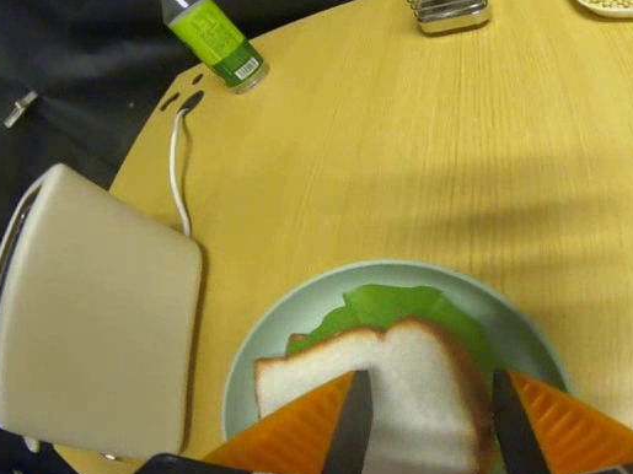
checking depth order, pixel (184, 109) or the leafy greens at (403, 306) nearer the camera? The leafy greens at (403, 306)
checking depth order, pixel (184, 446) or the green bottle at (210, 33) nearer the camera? Pixel (184, 446)
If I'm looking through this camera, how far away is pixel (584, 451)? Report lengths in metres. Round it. 0.07 m
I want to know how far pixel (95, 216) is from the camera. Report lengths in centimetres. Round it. 24 cm
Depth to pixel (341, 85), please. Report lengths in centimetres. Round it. 39 cm
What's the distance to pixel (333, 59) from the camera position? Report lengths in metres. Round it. 0.43 m
